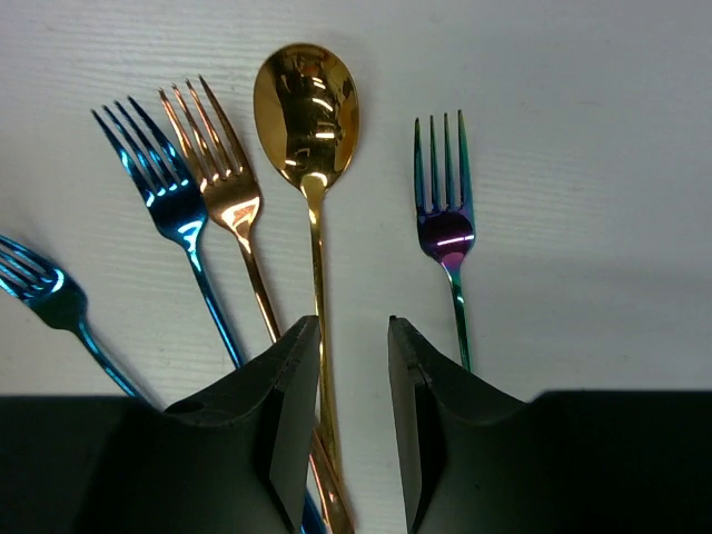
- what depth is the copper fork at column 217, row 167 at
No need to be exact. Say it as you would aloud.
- One hundred seventy-six millimetres
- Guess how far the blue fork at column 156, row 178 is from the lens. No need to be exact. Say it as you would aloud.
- One hundred seventy-seven millimetres
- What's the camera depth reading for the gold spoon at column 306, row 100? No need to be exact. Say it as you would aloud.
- One hundred fifty-six millimetres
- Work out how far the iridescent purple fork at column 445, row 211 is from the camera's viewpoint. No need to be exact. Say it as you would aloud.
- One hundred seventy-eight millimetres
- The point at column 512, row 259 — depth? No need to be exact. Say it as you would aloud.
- One hundred eighty-three millimetres
